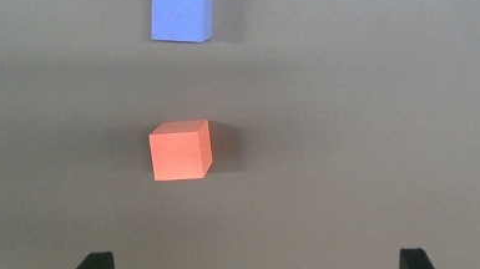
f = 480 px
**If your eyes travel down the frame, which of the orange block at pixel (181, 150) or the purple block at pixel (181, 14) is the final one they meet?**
the orange block

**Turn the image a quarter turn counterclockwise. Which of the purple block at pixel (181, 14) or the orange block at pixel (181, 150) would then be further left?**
the purple block

